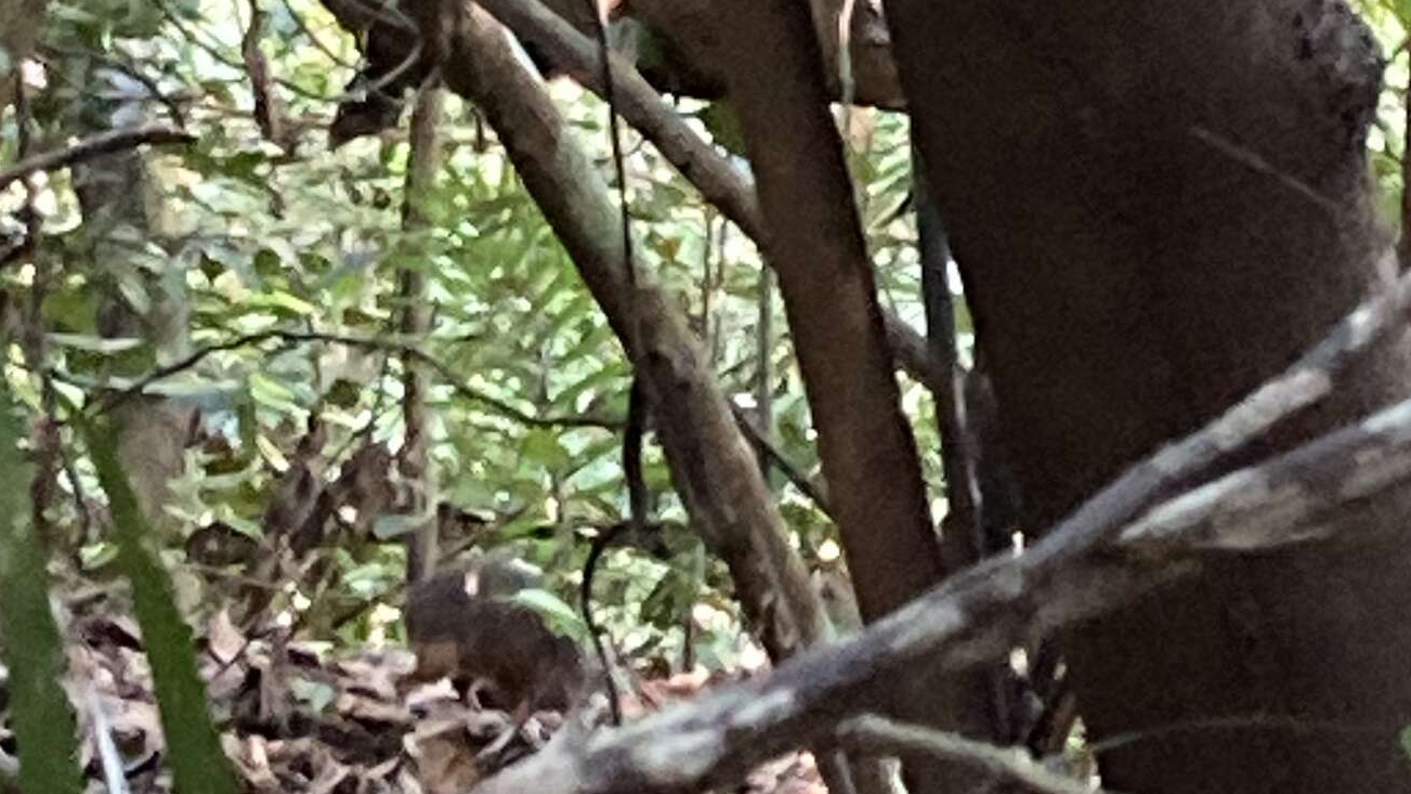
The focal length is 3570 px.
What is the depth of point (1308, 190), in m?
1.852
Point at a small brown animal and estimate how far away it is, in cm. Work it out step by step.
Pixel: (492, 634)
Edges: (418, 583), (575, 693)
Size in the image = sqrt((575 - 418)^2 + (693 - 583)^2) = 192 px
True size: about 22.2 cm
Depth = focal length * true size / size in the image = 3570 * 22.2 / 192 = 412.8 cm
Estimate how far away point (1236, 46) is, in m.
1.844
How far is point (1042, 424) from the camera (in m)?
1.917
